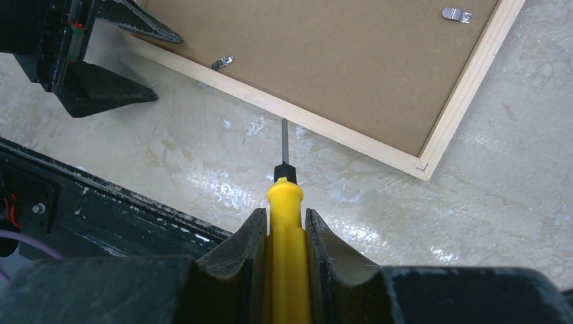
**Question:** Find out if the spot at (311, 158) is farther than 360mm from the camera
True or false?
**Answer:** false

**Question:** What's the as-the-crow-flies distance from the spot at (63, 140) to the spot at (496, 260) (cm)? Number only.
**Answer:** 48.1

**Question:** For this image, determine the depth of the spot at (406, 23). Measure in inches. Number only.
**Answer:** 9.4

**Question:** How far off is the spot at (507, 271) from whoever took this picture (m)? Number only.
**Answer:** 0.033

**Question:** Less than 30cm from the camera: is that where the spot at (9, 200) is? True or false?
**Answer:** false

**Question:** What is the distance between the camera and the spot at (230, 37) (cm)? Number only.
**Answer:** 27.8

